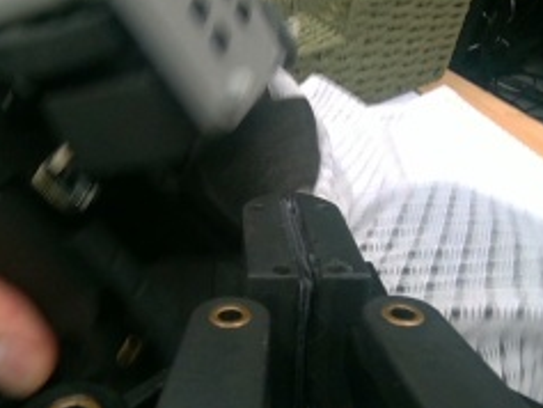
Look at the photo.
| the surface at (335,351) range from camera | 10.2 cm |
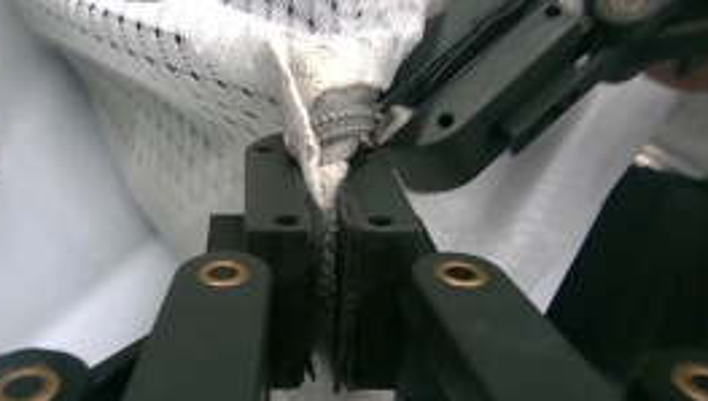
| the surface at (170,119) range from camera | 14.3 cm |
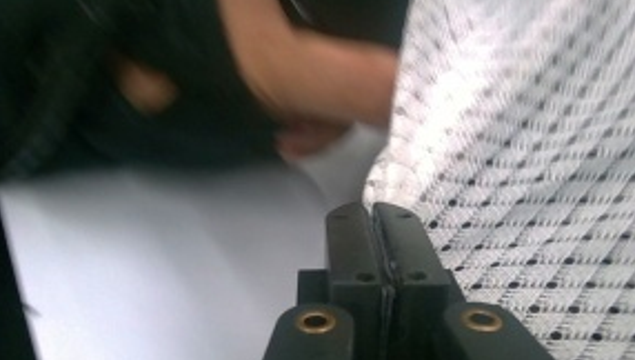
| the surface at (56,30) range from camera | 17.8 cm |
